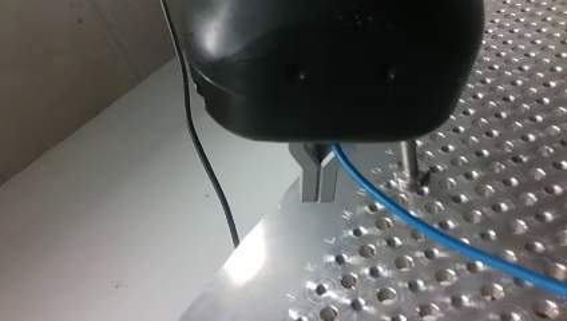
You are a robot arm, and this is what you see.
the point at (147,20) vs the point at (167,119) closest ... the point at (167,119)
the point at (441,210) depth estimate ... 0.22 metres
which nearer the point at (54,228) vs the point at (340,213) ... the point at (340,213)
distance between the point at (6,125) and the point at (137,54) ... 0.83 metres
